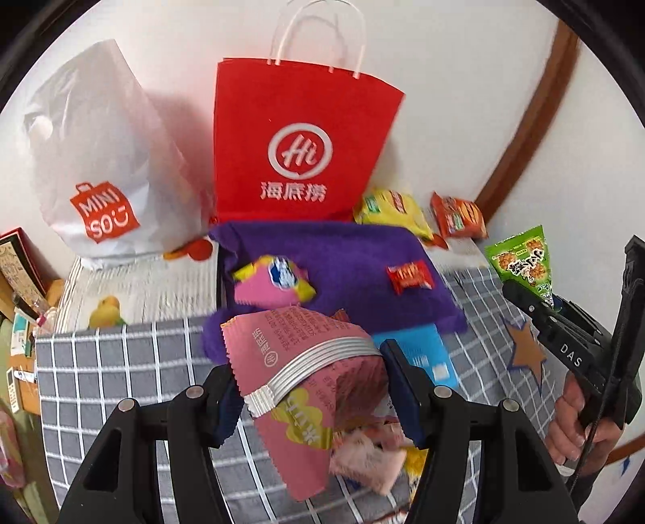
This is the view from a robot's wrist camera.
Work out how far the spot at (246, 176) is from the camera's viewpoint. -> The depth is 0.306m.
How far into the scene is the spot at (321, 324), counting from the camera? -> 0.096m, roughly.
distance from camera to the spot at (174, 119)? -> It's roughly 0.274m from the lens.
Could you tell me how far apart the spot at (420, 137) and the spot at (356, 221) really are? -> I'd say 0.238m.
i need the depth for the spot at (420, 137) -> The depth is 0.418m.
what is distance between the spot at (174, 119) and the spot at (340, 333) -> I get 0.395m.
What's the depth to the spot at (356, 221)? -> Around 0.433m.
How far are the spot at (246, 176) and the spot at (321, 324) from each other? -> 0.281m or so.
